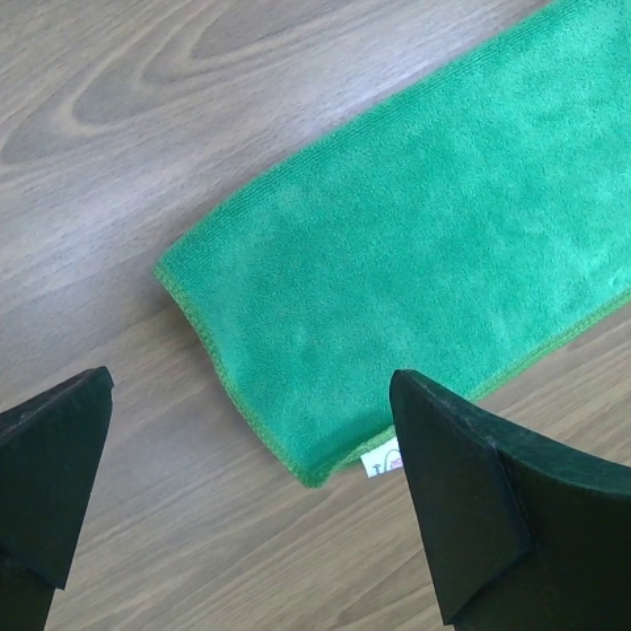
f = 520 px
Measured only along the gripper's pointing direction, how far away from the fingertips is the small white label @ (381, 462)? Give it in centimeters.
2.1 cm
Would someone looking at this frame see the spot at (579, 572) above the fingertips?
no
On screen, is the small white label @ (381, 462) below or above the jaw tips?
below
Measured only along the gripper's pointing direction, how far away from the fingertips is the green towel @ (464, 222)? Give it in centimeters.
11.0 cm
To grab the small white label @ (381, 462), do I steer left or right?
right
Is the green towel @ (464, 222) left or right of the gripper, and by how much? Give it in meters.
right: 0.099 m
